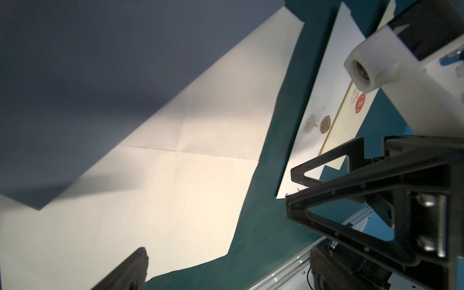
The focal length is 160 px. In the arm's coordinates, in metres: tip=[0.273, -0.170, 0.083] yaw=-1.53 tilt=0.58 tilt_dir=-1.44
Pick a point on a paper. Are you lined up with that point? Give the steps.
Paper: pixel (158, 197)
Spot straight below the gripper: (187, 185)
Error right in the image ≈ -0.025 m
Error up in the image ≈ -0.003 m
Image right, in the arm's axes = (cos(yaw), sin(yaw)) = (cos(-1.53), sin(-1.53)) = (0.041, -0.999)
Image up, in the arm's axes = (-sin(yaw), cos(yaw)) = (0.999, 0.041)
Move = error right × image right + error up × image up = -0.025 × (0.041, -0.999) + (-0.003) × (0.999, 0.041) = (-0.004, 0.025) m
Goal = tip + move = (0.273, -0.170) + (-0.004, 0.025) = (0.269, -0.145) m
Length of the move = √((-0.004)² + 0.025²) = 0.025 m
Lined up (within 0.02 m)? 0.025 ≥ 0.02, so no
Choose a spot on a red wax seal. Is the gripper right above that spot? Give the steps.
Red wax seal: pixel (360, 103)
Spot straight below the gripper: (187, 185)
Error right in the image ≈ 0.308 m
Error up in the image ≈ 0.047 m
Image right, in the arm's axes = (cos(yaw), sin(yaw)) = (cos(-1.53), sin(-1.53)) = (0.041, -0.999)
Image up, in the arm's axes = (-sin(yaw), cos(yaw)) = (0.999, 0.041)
Move = error right × image right + error up × image up = 0.308 × (0.041, -0.999) + 0.047 × (0.999, 0.041) = (0.060, -0.306) m
Goal = tip + move = (0.273, -0.170) + (0.060, -0.306) = (0.333, -0.476) m
Length of the move = √(0.060² + (-0.306)²) = 0.312 m
Lined up (within 0.02 m)? 0.312 ≥ 0.02, so no
